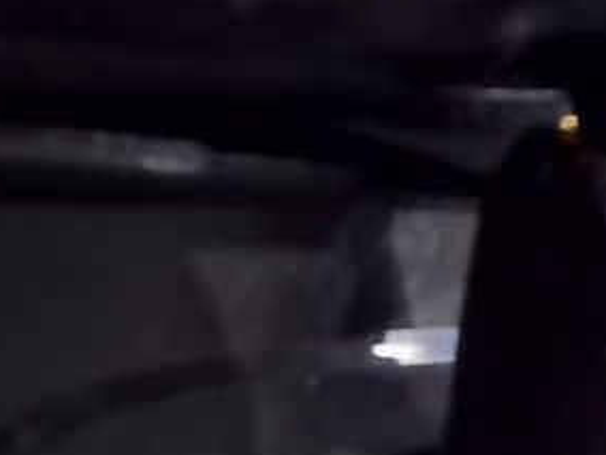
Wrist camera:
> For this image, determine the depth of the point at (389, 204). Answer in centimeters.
8.2
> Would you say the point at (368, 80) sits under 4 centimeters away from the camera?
no
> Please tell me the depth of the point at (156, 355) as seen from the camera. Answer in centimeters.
9.0
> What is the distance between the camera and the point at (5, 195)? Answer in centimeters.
7.8
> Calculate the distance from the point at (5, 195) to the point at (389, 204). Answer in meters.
0.047
